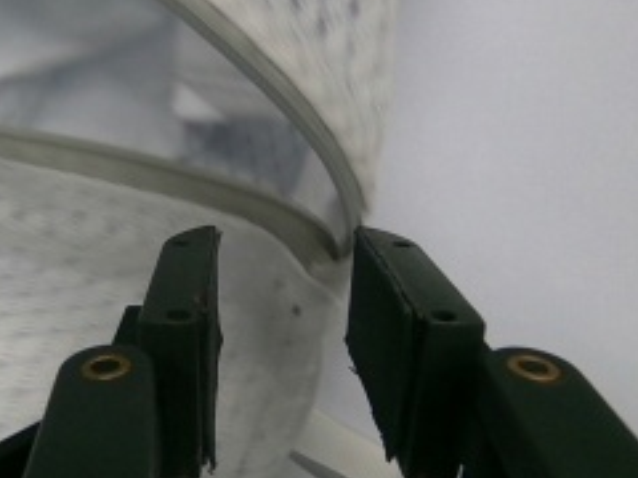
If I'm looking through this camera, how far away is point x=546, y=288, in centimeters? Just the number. 17.5
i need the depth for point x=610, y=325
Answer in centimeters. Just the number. 17.7
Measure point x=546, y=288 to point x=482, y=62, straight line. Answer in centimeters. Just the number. 7.9
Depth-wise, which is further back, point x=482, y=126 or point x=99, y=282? point x=482, y=126
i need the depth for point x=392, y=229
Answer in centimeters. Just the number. 16.8
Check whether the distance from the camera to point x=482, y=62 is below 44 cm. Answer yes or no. Yes.
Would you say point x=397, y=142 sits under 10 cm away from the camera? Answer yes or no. No.
